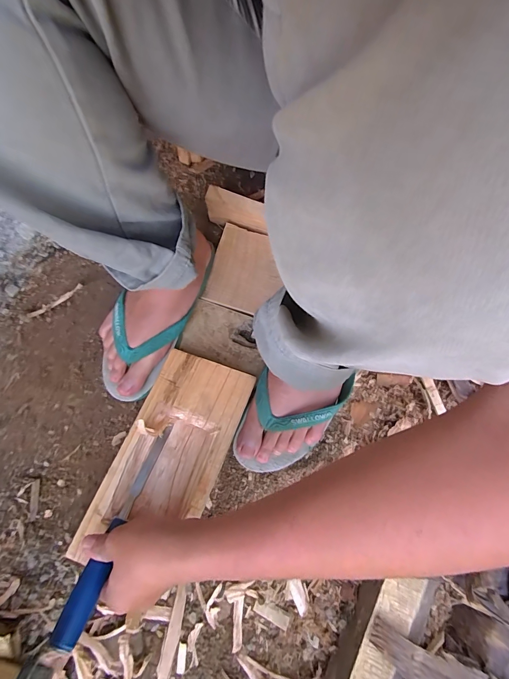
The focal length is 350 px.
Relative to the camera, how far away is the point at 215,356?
0.494 meters

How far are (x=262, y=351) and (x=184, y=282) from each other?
117 mm

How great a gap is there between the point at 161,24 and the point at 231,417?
0.366 metres

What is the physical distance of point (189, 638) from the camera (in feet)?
1.325

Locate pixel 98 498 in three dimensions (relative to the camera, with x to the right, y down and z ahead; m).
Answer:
(-0.175, 0.178, 0.391)

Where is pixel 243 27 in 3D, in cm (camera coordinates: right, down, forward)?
(-0.9, -23.5, 26.3)

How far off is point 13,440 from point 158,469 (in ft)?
0.636

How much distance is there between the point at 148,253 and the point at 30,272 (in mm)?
296

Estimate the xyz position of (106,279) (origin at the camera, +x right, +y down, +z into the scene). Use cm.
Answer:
(-22.6, -9.1, 53.2)

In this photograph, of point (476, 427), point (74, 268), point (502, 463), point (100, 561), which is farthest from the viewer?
point (74, 268)

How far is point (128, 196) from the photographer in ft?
0.969

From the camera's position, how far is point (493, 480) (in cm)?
16.1

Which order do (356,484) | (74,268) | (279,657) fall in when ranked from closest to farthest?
(356,484)
(279,657)
(74,268)

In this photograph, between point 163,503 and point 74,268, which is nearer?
point 163,503

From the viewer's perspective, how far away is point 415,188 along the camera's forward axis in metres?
0.056

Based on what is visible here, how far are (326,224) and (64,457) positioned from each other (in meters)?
0.481

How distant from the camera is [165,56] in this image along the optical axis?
0.761 ft

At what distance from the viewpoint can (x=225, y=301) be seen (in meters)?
0.514

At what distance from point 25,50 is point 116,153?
0.079 metres

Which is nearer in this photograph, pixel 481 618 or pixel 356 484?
pixel 356 484

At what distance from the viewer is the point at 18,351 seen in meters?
0.482

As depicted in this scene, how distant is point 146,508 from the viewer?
1.364 feet

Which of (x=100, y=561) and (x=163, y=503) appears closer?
(x=100, y=561)
